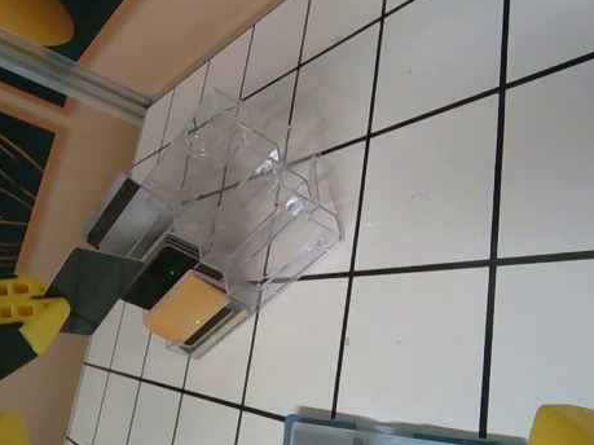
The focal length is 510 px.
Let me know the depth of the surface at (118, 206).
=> 16.5 inches
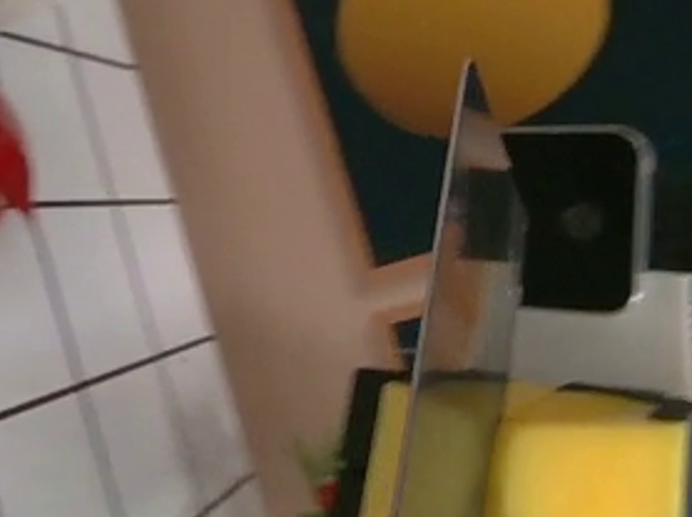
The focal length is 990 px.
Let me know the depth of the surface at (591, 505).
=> 6.0 inches
